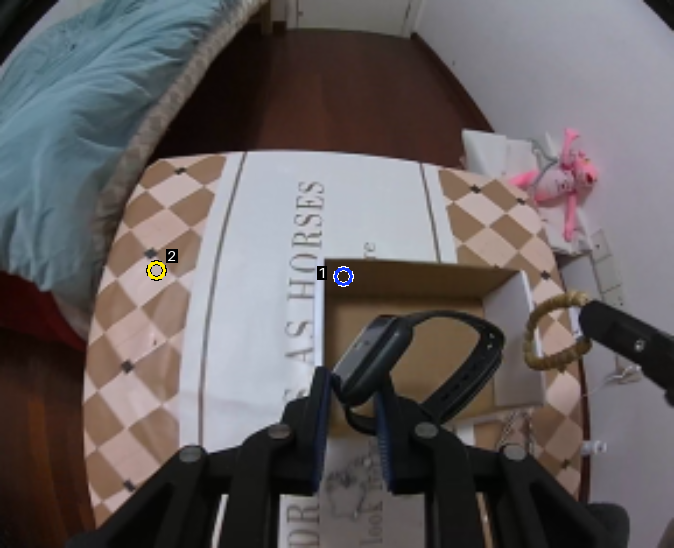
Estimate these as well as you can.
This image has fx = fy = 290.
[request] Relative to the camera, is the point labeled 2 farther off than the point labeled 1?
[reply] yes
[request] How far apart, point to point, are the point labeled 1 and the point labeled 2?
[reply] approximately 193mm
